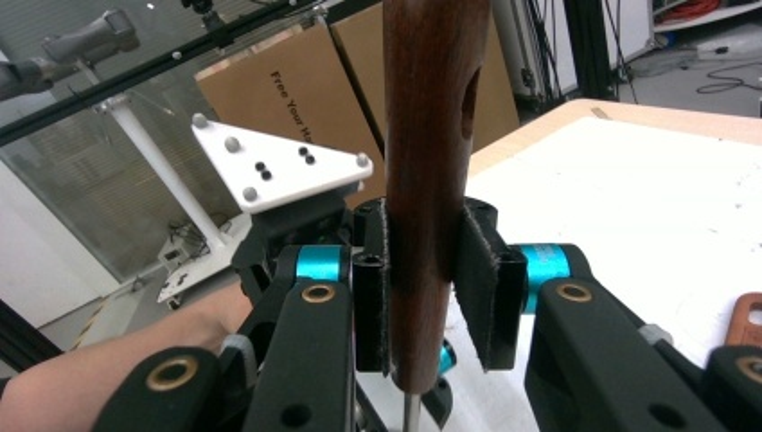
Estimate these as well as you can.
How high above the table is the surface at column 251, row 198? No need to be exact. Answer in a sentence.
The surface at column 251, row 198 is 0.22 metres above the table.
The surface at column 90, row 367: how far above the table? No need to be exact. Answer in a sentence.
Relative to the table, the height of the surface at column 90, row 367 is 0.12 metres.
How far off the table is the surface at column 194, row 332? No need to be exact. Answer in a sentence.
The surface at column 194, row 332 is 0.13 metres above the table.
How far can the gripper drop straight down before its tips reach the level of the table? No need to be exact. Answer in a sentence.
The tool tip's height over the table is 0.20 metres.
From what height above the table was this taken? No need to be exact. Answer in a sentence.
The camera is 0.26 metres above the table.
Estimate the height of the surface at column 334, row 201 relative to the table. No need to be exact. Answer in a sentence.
Relative to the table, the height of the surface at column 334, row 201 is 0.20 metres.
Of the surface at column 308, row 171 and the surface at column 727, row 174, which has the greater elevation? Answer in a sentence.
The one that's higher is the surface at column 308, row 171.
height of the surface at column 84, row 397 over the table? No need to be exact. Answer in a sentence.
The surface at column 84, row 397 is 0.11 metres above the table.
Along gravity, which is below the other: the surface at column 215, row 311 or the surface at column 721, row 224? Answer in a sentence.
Of the surface at column 215, row 311 and the surface at column 721, row 224, the surface at column 721, row 224 is lower.
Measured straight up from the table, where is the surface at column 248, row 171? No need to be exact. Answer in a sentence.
The surface at column 248, row 171 is 0.23 metres above the table.
